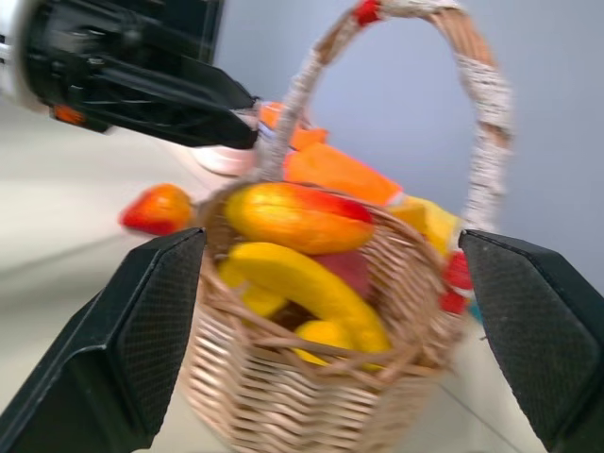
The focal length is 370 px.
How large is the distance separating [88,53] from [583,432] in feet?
0.628

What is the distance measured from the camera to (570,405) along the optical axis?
0.201ft

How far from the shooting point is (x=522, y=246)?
0.080 m

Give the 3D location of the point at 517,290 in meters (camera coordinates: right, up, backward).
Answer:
(0.046, -0.013, -0.076)

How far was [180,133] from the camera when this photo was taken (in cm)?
15.5

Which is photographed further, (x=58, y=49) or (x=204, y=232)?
(x=58, y=49)

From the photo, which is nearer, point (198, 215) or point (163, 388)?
point (163, 388)

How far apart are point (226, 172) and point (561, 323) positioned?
1.714ft

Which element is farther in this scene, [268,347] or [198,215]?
[198,215]

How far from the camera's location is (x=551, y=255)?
0.074 meters

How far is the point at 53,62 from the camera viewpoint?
5.96 inches

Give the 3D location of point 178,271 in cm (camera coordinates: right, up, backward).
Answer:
(-2.6, -1.0, -8.1)

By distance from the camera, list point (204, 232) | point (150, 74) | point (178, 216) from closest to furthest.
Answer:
point (204, 232) → point (150, 74) → point (178, 216)

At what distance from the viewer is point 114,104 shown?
15.1cm

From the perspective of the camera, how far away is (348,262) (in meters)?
0.306

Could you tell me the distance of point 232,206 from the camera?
27.2 centimetres

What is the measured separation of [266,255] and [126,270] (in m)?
0.180

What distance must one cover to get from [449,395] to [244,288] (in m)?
0.192

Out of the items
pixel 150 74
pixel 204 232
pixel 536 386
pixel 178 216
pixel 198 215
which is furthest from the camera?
pixel 178 216

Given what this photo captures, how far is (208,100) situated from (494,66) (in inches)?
4.99

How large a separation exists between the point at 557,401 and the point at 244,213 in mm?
219

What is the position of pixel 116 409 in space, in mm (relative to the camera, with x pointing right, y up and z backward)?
(-29, -30, -60)

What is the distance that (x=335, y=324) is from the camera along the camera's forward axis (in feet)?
0.884
